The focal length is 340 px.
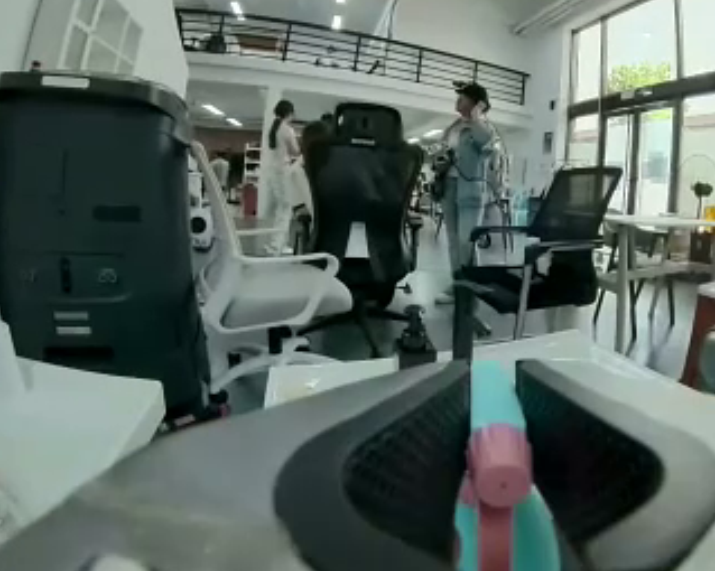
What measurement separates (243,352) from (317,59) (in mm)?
5605

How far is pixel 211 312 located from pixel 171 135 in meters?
0.49

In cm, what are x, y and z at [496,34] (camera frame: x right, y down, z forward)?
(240.9, -478.7, 489.3)

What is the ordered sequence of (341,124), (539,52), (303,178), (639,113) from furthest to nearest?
(539,52) → (639,113) → (303,178) → (341,124)

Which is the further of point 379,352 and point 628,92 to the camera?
point 628,92

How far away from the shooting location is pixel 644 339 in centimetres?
162.7

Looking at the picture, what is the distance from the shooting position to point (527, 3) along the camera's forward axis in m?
4.40

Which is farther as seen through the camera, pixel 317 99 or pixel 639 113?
pixel 317 99

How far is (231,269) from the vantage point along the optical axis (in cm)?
101.1

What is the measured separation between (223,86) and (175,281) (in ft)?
18.27

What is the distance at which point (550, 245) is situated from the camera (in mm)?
1016

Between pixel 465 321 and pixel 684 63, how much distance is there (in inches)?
206.31

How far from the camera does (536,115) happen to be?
16.952 ft

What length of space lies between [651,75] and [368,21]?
527.8cm

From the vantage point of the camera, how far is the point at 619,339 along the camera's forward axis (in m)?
1.18

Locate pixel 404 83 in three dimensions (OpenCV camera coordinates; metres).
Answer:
(0.621, -3.346, 5.013)

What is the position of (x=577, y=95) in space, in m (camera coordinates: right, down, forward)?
(3.803, -3.327, 4.465)

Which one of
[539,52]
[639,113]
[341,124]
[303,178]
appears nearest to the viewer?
[341,124]

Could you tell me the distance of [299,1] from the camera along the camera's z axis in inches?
200.34

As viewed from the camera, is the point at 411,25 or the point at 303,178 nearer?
the point at 303,178

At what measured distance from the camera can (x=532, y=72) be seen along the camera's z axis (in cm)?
502.3

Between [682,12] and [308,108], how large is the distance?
252.19 inches

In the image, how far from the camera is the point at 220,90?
5392 millimetres
